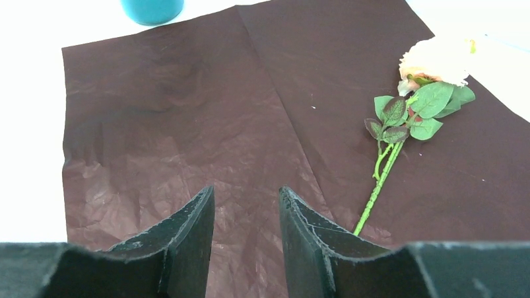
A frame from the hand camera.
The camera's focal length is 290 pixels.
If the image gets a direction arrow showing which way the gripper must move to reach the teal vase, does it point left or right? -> left
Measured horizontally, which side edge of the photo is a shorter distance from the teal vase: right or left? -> left
